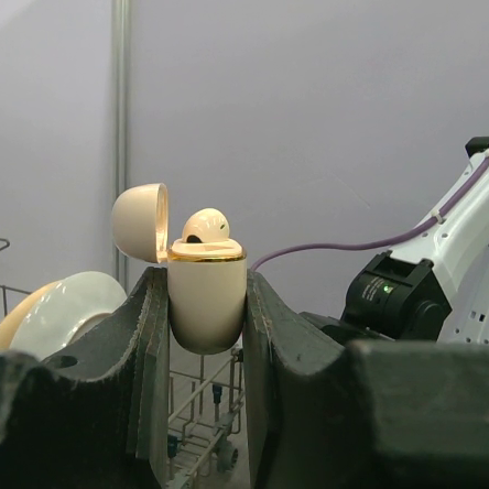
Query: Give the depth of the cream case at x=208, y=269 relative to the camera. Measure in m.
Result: About 0.113 m from the camera.
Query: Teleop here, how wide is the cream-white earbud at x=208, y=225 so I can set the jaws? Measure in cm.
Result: Around 1.3 cm across.
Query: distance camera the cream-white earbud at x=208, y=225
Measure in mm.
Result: 122 mm from the camera.
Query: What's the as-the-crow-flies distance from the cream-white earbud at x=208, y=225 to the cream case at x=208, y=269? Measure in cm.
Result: Best guess: 1.5 cm.
